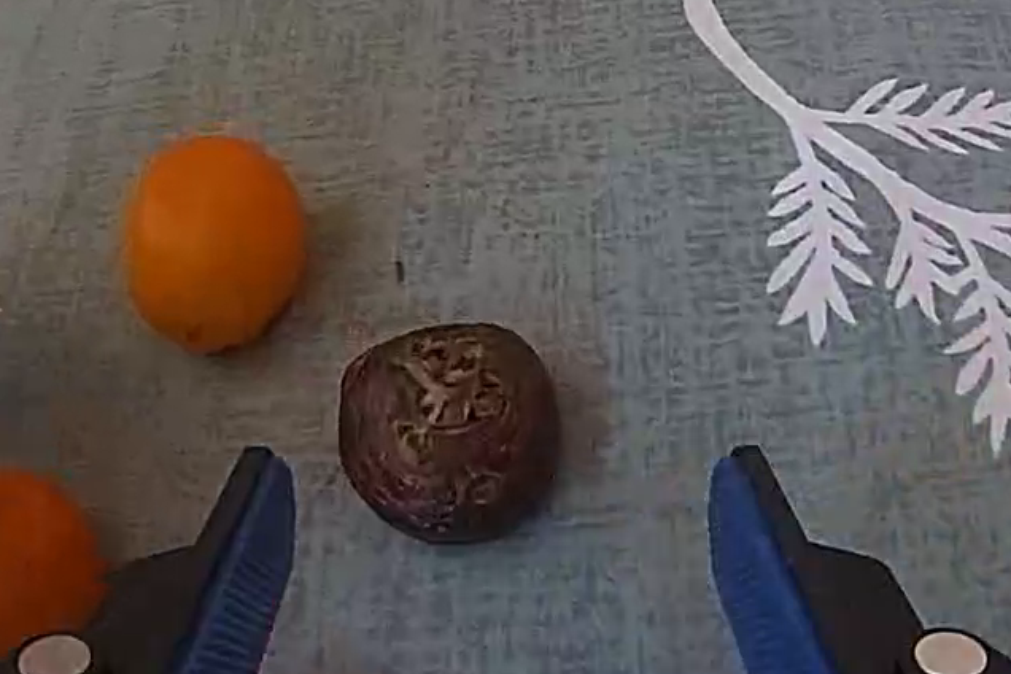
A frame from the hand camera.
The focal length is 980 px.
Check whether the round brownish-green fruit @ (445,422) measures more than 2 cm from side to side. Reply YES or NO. YES
